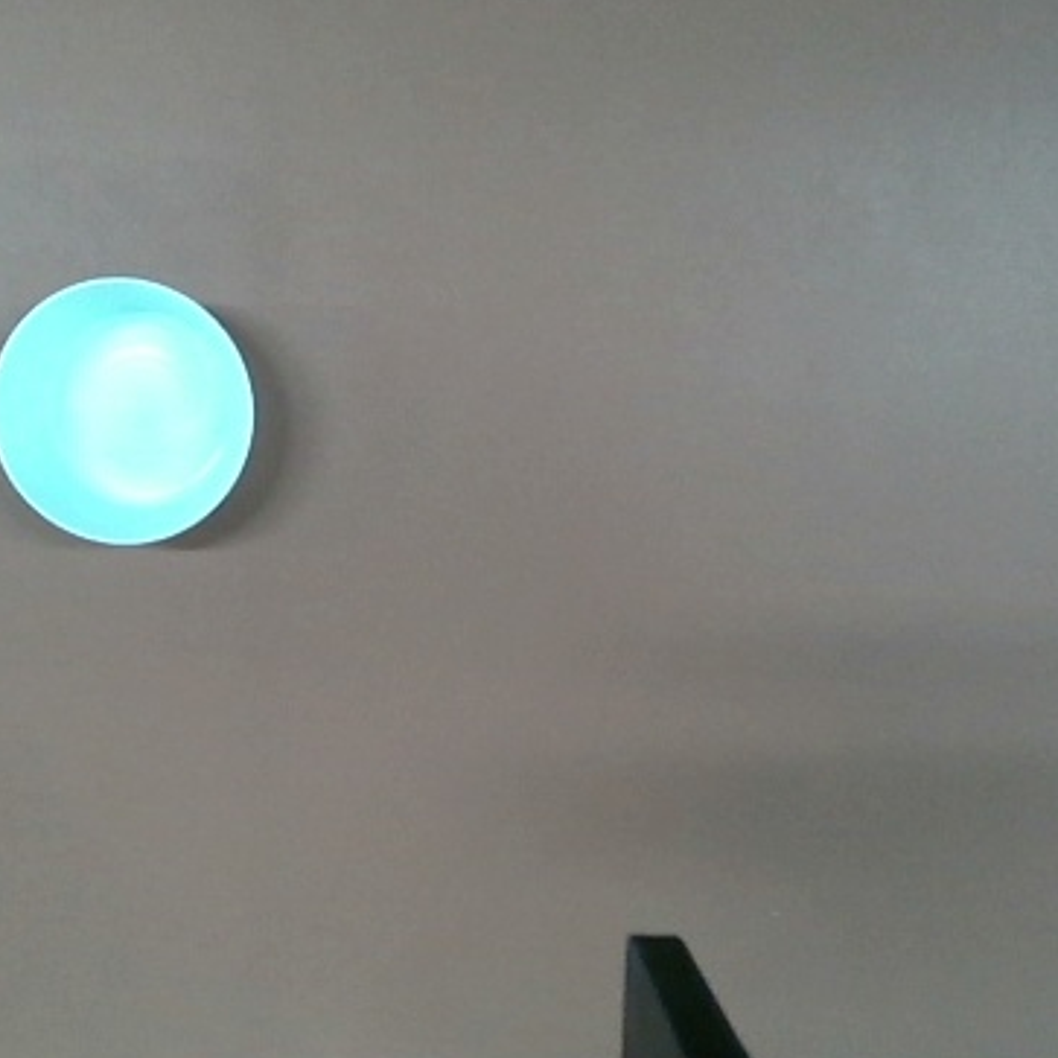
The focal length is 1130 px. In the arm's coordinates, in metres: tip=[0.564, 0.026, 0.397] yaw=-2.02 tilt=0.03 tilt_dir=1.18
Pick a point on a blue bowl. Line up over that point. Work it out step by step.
Blue bowl: at (120, 394)
Spot straight below the gripper: (371, 569)
Error right in the picture: about -0.121 m
Error up in the picture: about 0.087 m
Picture right, in the arm's axes = (cos(yaw), sin(yaw)) = (cos(-2.02), sin(-2.02)) = (-0.434, -0.901)
Picture up, in the arm's axes = (-sin(yaw), cos(yaw)) = (0.901, -0.434)
Move = error right * picture right + error up * picture up = -0.121 * (-0.434, -0.901) + 0.087 * (0.901, -0.434) = (0.131, 0.071) m
New position = tip + move = (0.564, 0.026) + (0.131, 0.071) = (0.695, 0.097) m
Distance to move = sqrt(0.131^2 + 0.071^2) = 0.149 m
Lined up already (within 0.02 m)? 0.149 >= 0.02, so no
